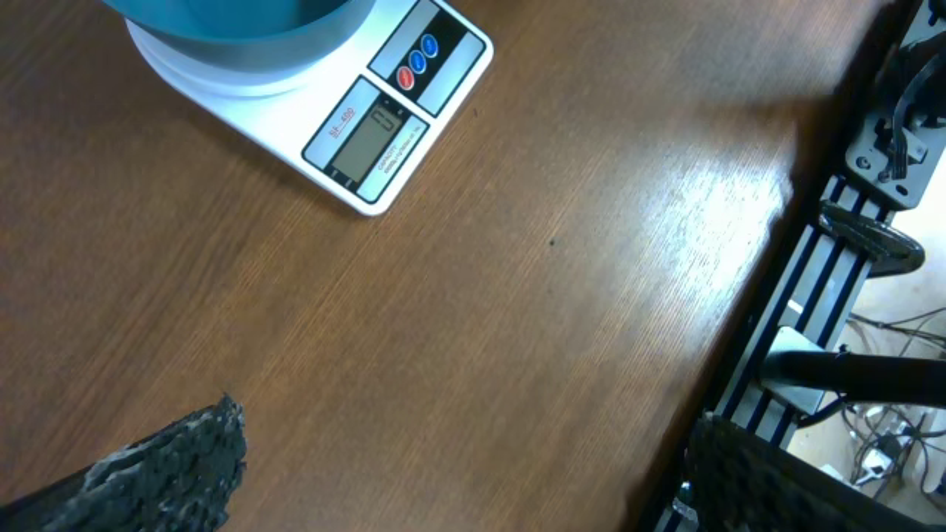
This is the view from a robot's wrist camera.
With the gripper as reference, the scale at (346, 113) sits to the left.
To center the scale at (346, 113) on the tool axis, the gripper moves 0.082 m left and 0.025 m up.
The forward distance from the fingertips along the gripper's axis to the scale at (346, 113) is 0.250 m.
